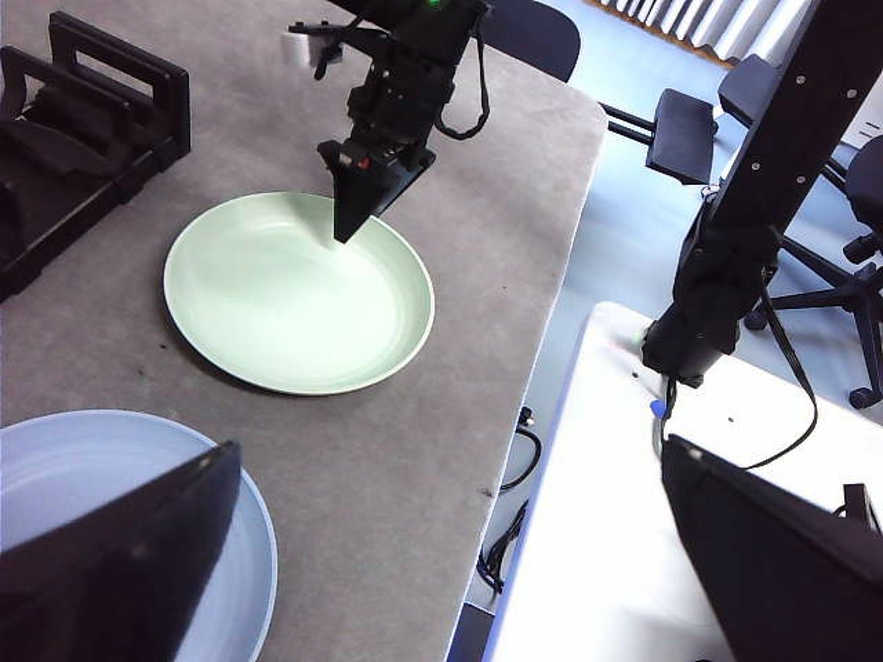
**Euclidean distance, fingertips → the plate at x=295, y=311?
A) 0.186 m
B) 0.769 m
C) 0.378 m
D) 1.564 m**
C

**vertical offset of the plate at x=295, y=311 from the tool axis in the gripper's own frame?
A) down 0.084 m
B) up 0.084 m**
A

